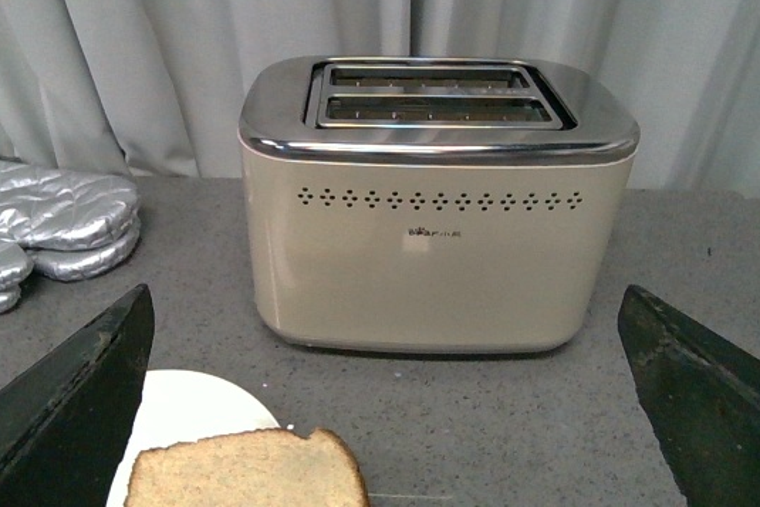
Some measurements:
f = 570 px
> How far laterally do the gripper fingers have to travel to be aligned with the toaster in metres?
right: 0.054 m
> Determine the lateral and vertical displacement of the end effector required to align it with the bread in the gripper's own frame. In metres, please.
left: 0.054 m; down: 0.232 m
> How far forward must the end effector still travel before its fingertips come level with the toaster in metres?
0.207 m
